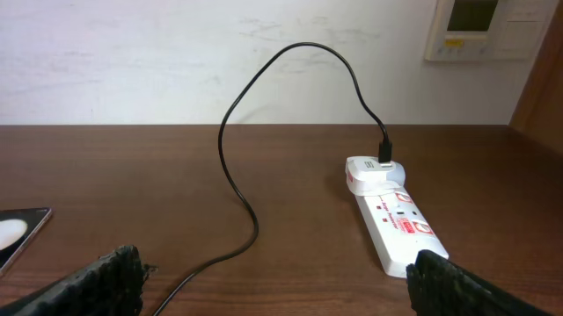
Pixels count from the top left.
[INFO] camera range to the wall panel seen at (479, 25): 0.532 m
[INFO] camera range to the spot at (295, 165): 0.472 m
[INFO] camera range to the spot at (164, 237): 0.328 m
[INFO] camera range to the spot at (476, 89): 0.596 m
[INFO] camera range to the spot at (402, 209): 0.335 m
